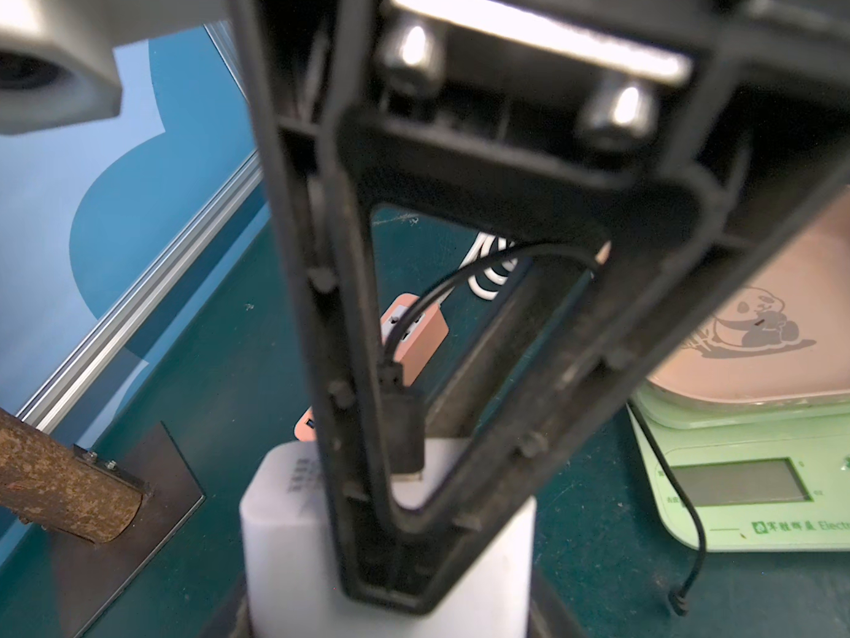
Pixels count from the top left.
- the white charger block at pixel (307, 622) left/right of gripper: left
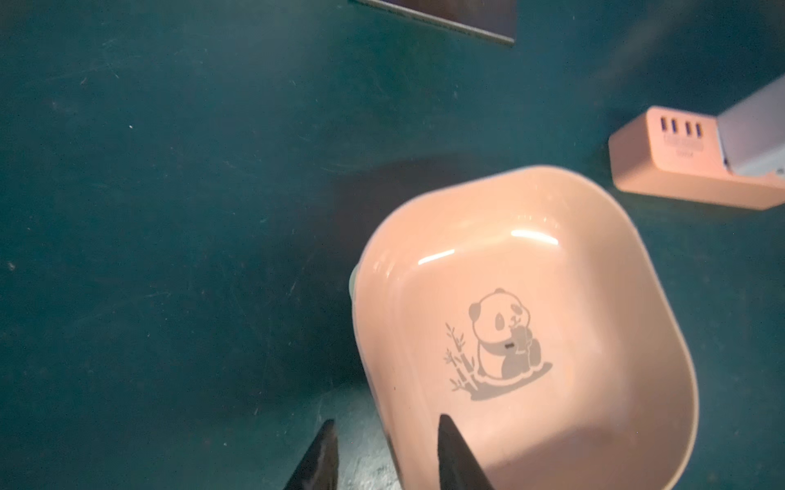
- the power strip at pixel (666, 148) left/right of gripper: right
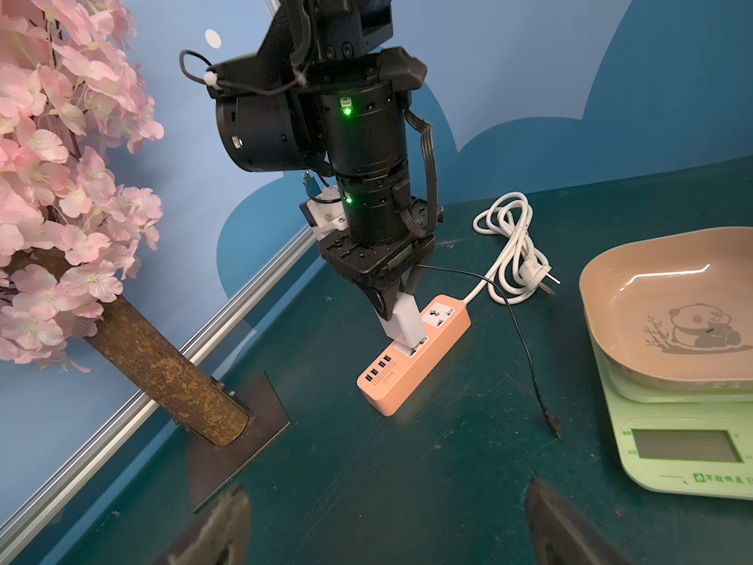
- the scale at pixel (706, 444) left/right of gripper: right
